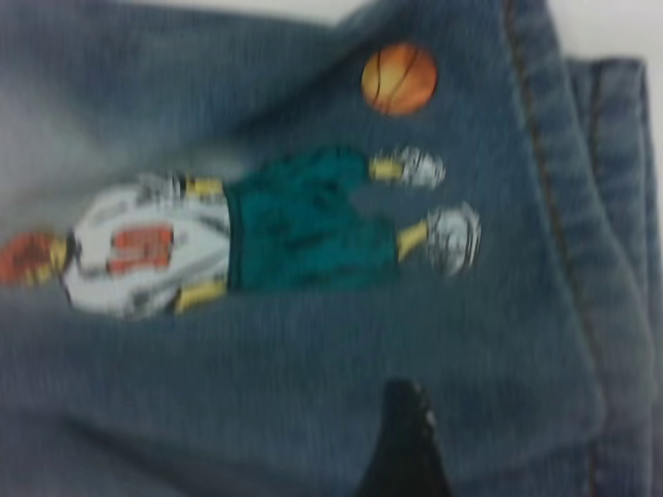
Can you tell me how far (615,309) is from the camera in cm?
21.6

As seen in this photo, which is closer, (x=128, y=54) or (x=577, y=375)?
(x=577, y=375)

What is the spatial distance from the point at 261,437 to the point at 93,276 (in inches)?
3.39

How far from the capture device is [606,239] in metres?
0.22

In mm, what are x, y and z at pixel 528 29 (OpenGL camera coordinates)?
(81, 89, -253)

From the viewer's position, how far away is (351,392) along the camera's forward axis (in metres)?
0.21

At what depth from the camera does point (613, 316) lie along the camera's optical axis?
21.6 cm

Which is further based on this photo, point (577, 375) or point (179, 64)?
point (179, 64)

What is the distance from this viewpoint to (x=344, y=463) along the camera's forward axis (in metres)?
0.20

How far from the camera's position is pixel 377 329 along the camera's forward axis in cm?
21.8

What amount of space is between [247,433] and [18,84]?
174 millimetres

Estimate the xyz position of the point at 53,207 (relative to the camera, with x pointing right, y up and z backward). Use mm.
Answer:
(-105, 18, -244)

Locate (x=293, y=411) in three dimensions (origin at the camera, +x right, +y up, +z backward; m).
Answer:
(-0.011, -0.053, -0.210)

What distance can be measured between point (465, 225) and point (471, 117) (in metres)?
0.04

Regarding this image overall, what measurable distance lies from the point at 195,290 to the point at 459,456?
10.7 cm

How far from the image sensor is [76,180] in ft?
0.81

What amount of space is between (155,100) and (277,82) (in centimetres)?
5.0

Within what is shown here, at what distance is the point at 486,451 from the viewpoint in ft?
0.66

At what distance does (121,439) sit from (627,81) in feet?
0.75

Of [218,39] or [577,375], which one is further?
[218,39]

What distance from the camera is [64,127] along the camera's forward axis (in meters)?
0.26
